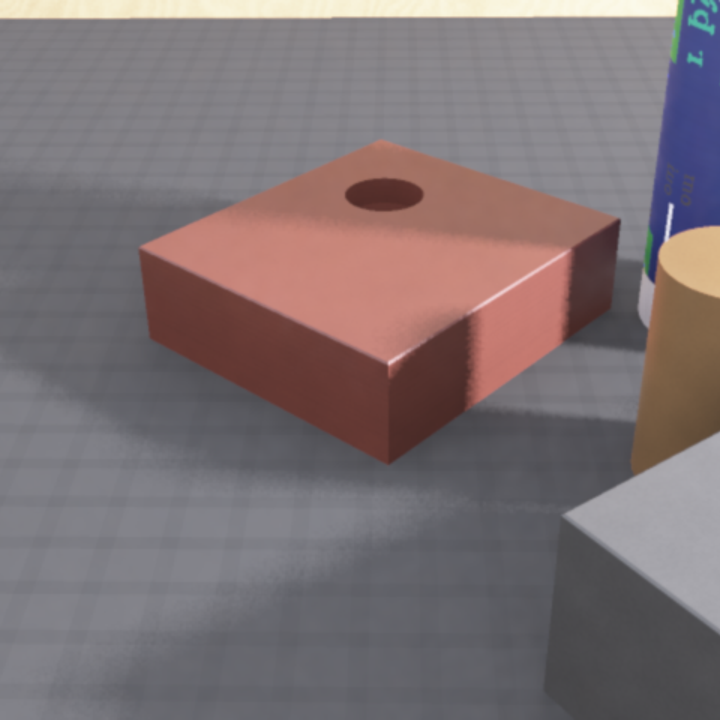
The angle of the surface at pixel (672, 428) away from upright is 0°.
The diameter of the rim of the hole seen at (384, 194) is 24 millimeters.
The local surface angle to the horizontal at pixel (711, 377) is 90°.
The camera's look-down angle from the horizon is 33°.
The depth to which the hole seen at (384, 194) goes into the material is 9 millimeters.
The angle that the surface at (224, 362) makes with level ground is 90°.
